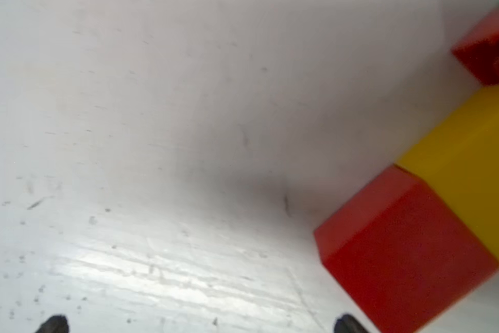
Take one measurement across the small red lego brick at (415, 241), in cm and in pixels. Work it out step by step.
Real span ~ 3.7 cm
Edges: (351, 296), (451, 211)
Span in pixels = sqrt((451 - 351)**2 + (296 - 211)**2) = 131 px
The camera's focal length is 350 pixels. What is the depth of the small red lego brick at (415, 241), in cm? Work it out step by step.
Distance = focal length * real span / span in pixels = 350 * 3.7 / 131 = 9.9 cm
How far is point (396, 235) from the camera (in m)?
0.104
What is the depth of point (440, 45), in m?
0.126
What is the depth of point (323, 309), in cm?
14.2
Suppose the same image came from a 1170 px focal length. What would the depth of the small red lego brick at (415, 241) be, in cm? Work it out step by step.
Distance = focal length * real span / span in pixels = 1170 * 3.7 / 131 = 33.0 cm
